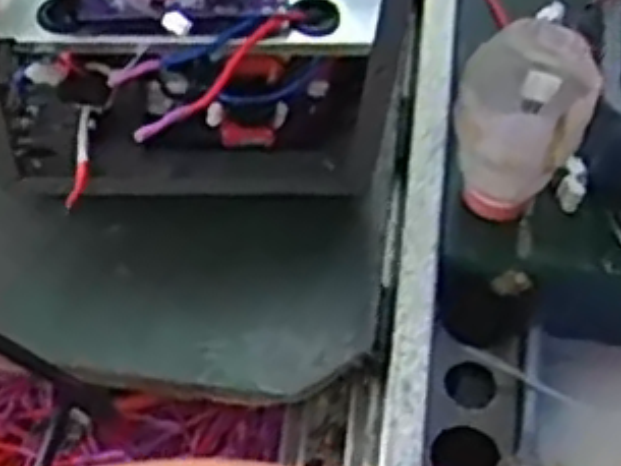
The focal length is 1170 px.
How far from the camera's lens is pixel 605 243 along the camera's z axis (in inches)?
26.89

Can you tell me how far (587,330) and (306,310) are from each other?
191 mm

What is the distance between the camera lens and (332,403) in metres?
0.692

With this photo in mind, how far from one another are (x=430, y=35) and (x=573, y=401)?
25.3cm

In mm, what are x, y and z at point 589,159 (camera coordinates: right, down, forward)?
(159, -41, 692)

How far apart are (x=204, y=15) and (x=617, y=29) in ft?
0.861

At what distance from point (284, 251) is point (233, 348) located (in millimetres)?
78

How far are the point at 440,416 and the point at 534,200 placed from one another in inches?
5.47

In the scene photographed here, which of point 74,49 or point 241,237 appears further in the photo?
point 241,237

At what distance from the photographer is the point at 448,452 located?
65.8 cm

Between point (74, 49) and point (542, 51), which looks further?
point (542, 51)

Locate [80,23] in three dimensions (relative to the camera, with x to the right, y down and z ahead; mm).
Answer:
(-109, -99, 560)

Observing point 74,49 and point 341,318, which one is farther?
point 341,318

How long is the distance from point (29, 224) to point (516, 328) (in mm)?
289

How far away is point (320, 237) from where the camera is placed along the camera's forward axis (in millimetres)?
682

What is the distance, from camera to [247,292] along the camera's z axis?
0.665 meters

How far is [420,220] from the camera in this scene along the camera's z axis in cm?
69.6

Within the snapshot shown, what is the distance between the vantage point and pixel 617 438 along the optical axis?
2.245 feet

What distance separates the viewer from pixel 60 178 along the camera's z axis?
0.644 metres

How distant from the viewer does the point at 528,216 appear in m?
0.696

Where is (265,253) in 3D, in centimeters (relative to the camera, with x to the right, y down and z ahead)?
(-2.6, 1.2, 67.4)
